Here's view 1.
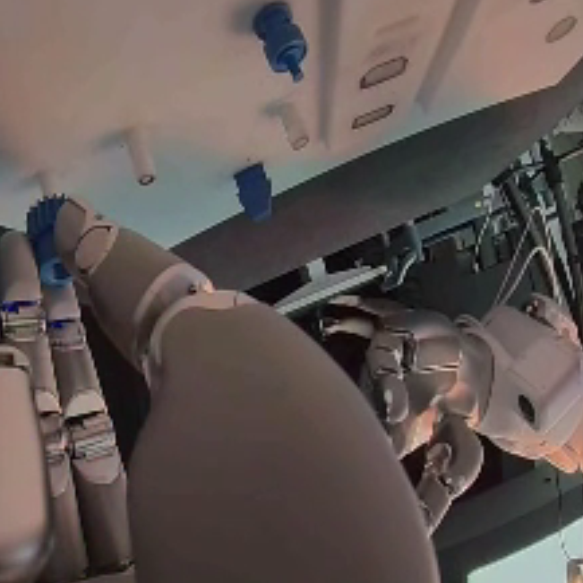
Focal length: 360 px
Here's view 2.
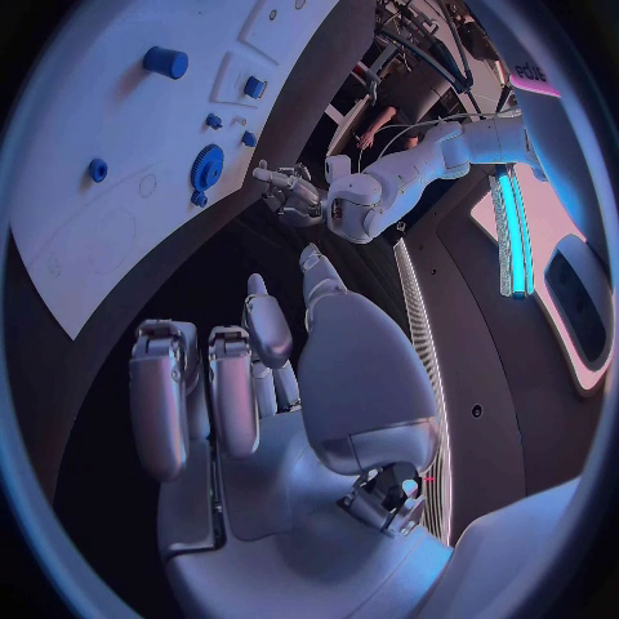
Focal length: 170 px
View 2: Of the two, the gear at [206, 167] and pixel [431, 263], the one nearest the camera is the gear at [206, 167].
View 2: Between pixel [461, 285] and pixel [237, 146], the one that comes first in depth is pixel [237, 146].
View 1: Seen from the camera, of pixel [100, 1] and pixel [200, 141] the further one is pixel [200, 141].
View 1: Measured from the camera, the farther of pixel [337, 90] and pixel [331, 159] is pixel [331, 159].
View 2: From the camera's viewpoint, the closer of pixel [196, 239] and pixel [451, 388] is pixel [196, 239].
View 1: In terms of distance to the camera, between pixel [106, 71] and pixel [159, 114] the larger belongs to pixel [159, 114].
